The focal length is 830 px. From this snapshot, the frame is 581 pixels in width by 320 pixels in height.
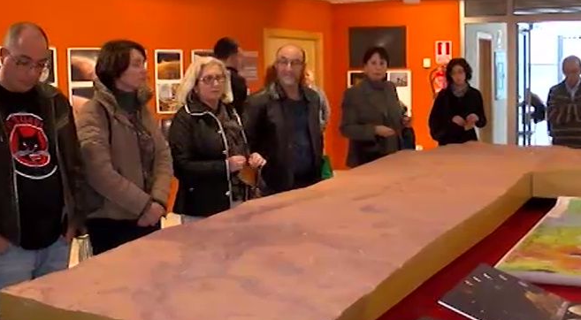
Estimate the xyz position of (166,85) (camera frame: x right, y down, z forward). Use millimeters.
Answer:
(-1121, -676, 7529)

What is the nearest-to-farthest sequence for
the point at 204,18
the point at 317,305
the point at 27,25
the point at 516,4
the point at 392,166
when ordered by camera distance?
the point at 317,305
the point at 27,25
the point at 392,166
the point at 204,18
the point at 516,4

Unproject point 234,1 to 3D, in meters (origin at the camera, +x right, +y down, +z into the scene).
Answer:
(-0.57, -1.62, 8.53)

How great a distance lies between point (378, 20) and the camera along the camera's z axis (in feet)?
33.6

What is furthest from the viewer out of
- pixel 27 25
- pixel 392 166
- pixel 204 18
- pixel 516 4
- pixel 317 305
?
pixel 516 4

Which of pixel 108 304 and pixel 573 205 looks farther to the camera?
pixel 573 205

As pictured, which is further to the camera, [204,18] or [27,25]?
[204,18]

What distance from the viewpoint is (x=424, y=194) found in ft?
8.63

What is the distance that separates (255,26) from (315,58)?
4.92ft

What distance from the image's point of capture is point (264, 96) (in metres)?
3.93

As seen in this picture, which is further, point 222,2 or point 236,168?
point 222,2

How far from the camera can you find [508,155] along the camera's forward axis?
12.4 feet

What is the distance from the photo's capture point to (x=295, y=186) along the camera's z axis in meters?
4.02

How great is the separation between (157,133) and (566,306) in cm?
194

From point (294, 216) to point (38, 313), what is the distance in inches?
34.8

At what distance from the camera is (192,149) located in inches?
140

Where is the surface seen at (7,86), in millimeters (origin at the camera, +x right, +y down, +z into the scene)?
(-910, -237, 2674)

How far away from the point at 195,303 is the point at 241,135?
2.26 metres

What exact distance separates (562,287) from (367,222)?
52cm

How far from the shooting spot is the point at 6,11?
592cm

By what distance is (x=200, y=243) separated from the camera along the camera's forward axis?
1.96 metres

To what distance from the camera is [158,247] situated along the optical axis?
75.5 inches

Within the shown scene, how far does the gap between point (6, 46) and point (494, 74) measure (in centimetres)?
812
